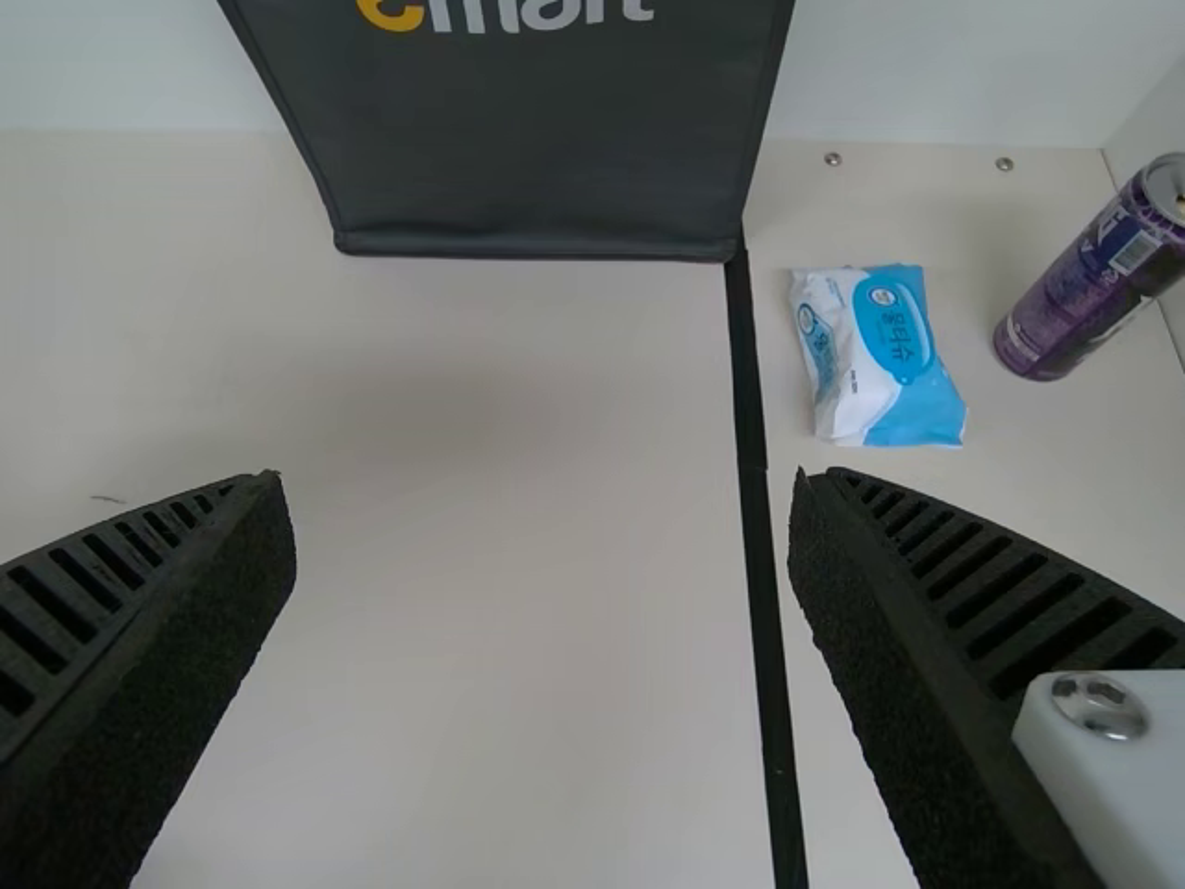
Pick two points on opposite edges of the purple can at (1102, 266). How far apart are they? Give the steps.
True span ~ 5.3 cm
Edge pixels: (1074, 241), (1144, 304)
Span in pixels = sqrt((1144 - 1074)**2 + (304 - 241)**2) = 94 px
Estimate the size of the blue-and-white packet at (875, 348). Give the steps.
True span ~ 11.8 cm
Edge pixels: (860, 269), (895, 446)
Span in pixels = sqrt((895 - 860)**2 + (446 - 269)**2) = 180 px
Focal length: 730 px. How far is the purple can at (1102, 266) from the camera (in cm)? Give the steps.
Depth = focal length * true span / span in pixels = 730 * 5.3 / 94 = 41.2 cm
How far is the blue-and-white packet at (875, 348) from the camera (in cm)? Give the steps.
Depth = focal length * true span / span in pixels = 730 * 11.8 / 180 = 47.9 cm
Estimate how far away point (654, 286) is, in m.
0.532
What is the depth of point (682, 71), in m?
0.408
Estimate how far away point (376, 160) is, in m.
0.470
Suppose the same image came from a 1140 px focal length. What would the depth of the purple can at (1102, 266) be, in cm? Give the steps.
Depth = focal length * true span / span in pixels = 1140 * 5.3 / 94 = 64.3 cm
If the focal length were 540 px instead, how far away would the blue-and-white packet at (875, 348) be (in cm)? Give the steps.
Depth = focal length * true span / span in pixels = 540 * 11.8 / 180 = 35.4 cm
